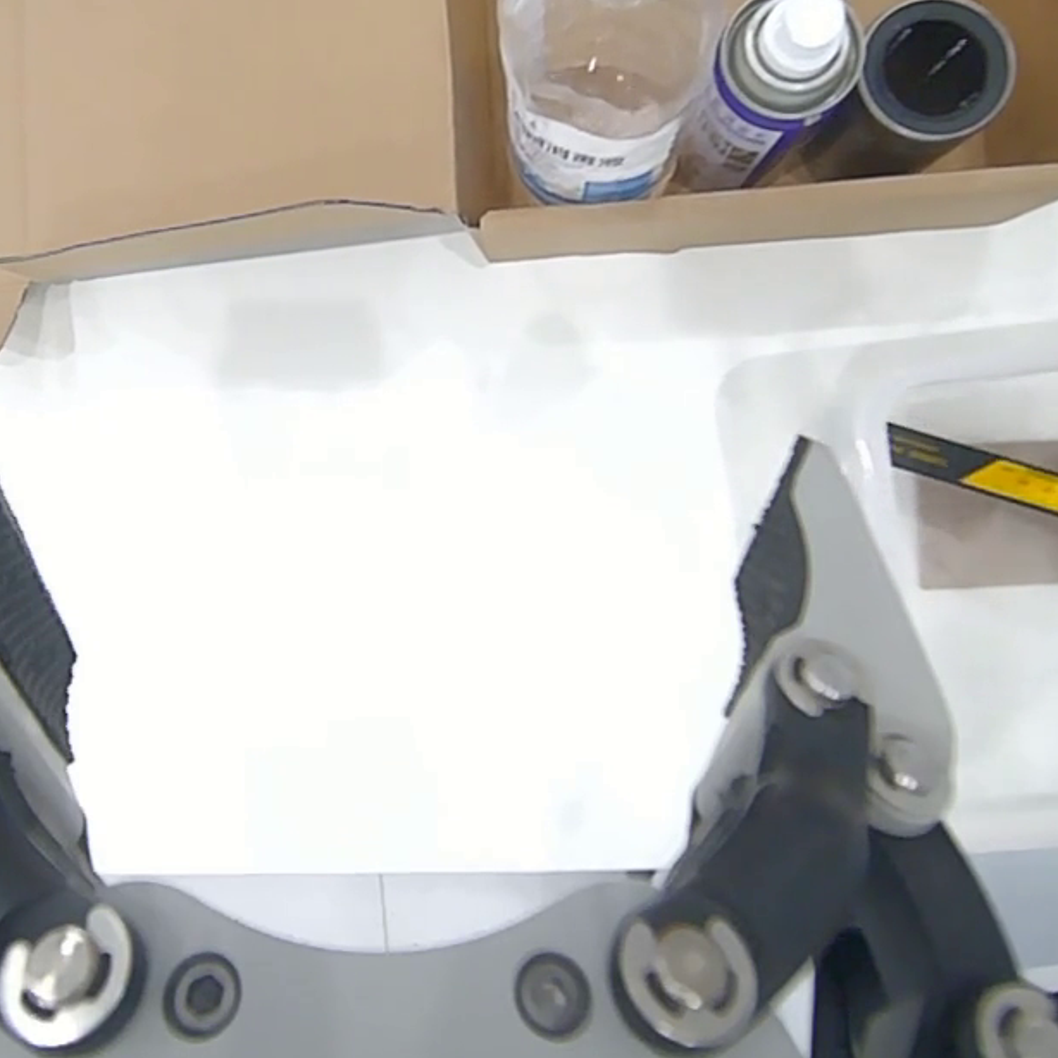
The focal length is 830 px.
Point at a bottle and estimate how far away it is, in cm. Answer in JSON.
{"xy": [612, 14], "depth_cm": 20.5}
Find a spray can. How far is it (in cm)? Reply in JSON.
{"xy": [781, 83], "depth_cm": 25.1}
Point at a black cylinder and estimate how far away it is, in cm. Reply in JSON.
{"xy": [931, 73], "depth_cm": 28.4}
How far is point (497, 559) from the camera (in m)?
0.37
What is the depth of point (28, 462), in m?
0.41
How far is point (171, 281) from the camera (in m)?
0.40
